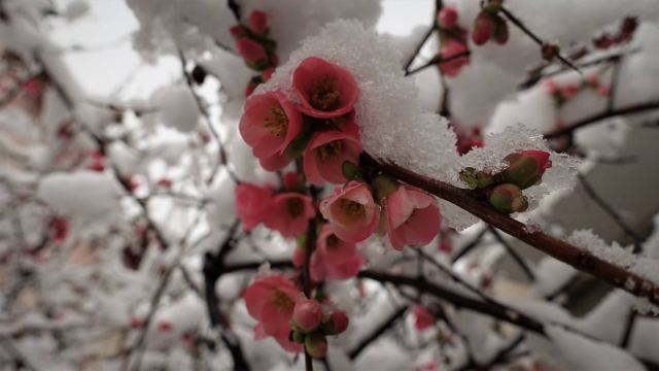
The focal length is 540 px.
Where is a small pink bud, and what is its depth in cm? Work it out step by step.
Position in the image: (508, 199)
Edges: (490, 194), (527, 204)
Apparent span = √((527 − 490)² + (204 − 194)²) = 38 px
True span ≈ 1.5 cm
Distance = focal length × true span ÷ apparent span = 540 × 1.5 ÷ 38 = 21.3 cm
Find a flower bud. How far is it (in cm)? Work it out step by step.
Position in the image: (526, 167)
Edges: (501, 177), (548, 158)
Apparent span = √((548 − 501)² + (177 − 158)²) = 51 px
True span ≈ 2.0 cm
Distance = focal length × true span ÷ apparent span = 540 × 2.0 ÷ 51 = 21.2 cm
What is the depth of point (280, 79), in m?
0.24
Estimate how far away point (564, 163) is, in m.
0.23
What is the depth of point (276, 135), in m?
0.25
